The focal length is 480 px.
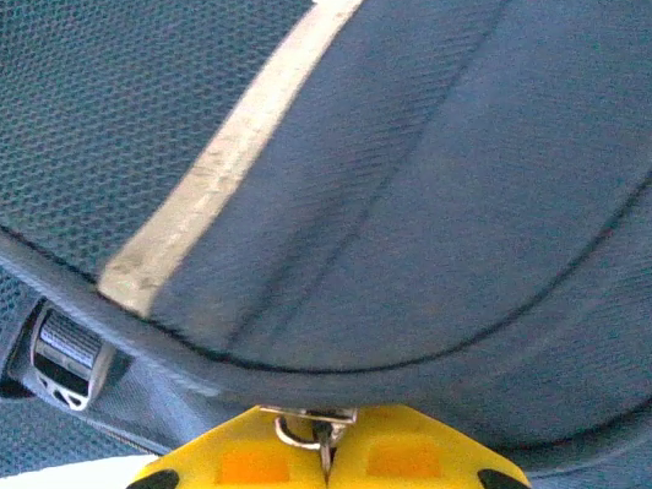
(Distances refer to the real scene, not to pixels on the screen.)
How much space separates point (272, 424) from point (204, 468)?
0.57 inches

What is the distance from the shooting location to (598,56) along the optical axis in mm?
92

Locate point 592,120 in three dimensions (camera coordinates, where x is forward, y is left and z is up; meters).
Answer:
(0.091, -0.051, 0.024)

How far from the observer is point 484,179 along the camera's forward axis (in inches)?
3.52

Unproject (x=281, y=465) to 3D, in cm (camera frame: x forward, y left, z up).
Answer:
(7.0, 0.7, -3.2)

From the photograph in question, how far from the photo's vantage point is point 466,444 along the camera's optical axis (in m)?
0.07

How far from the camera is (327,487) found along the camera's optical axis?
0.06 metres

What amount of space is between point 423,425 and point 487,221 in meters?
0.04

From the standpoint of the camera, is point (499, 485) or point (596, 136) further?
point (596, 136)

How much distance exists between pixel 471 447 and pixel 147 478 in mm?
45

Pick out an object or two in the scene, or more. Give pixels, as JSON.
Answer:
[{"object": "black buckle", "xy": [58, 358]}]

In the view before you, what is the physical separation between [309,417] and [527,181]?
5.8 centimetres

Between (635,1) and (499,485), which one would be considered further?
(635,1)

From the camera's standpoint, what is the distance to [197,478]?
6.3cm

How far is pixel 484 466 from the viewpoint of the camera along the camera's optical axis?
6.5 cm

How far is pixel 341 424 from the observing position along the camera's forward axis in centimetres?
7.5

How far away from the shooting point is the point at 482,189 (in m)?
0.09

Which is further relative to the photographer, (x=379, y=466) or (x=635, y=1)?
(x=635, y=1)
